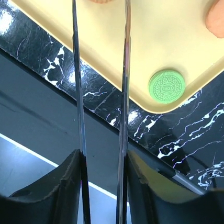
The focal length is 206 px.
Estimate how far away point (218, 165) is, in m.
0.355
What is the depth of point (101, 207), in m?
0.442
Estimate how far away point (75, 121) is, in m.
0.307
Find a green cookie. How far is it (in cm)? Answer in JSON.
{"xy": [166, 87], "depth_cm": 25.8}
